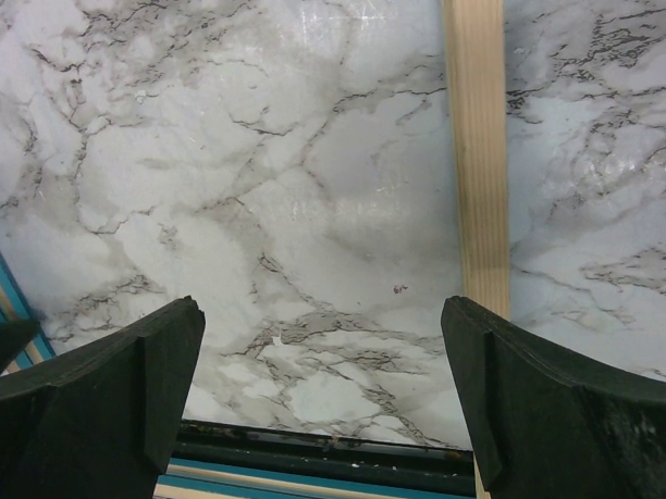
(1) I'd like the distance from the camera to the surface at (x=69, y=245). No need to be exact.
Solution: 0.27 metres
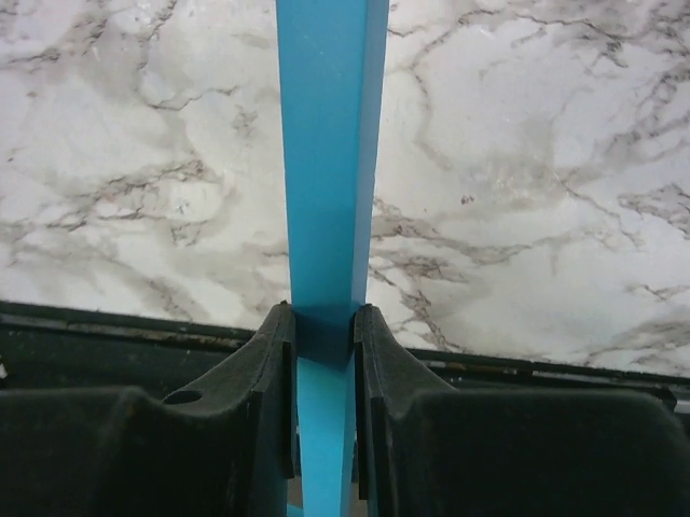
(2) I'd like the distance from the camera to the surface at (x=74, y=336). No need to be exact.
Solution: 0.33 metres
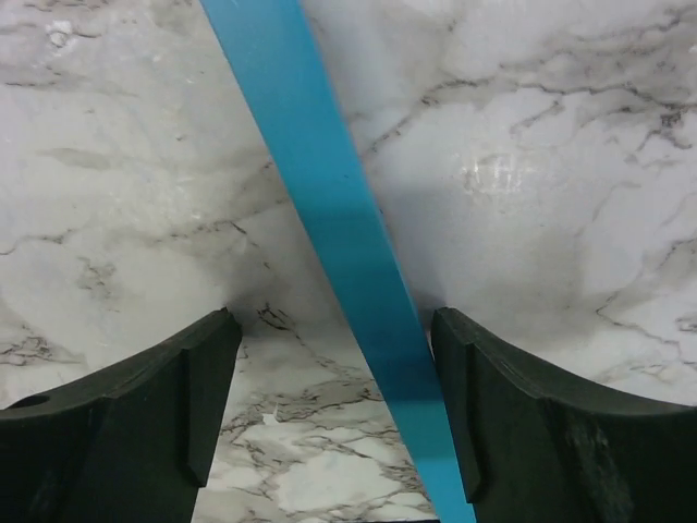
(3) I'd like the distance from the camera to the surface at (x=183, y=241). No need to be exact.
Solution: 0.14 metres
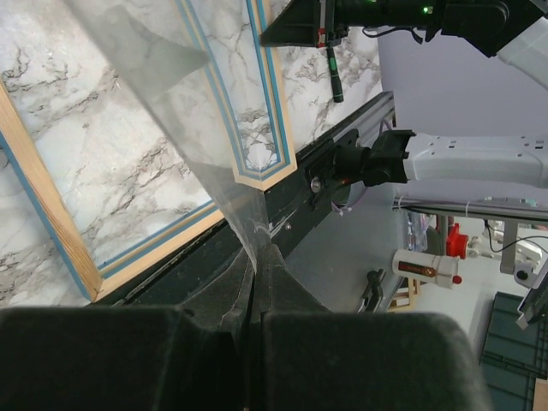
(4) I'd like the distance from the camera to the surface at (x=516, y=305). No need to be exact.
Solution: 2.43 metres
